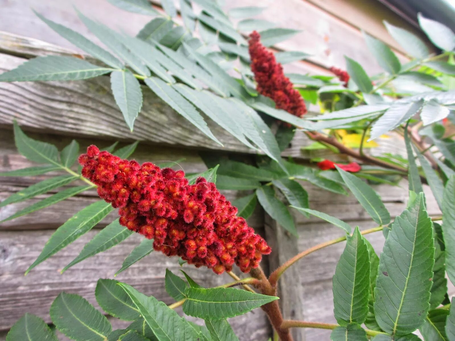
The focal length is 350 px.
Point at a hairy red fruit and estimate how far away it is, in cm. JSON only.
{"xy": [175, 212], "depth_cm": 25.3}
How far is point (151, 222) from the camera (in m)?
0.250
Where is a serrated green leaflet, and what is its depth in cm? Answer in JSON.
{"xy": [405, 272], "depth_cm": 23.6}
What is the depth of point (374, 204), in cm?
34.7
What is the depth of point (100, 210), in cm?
32.4
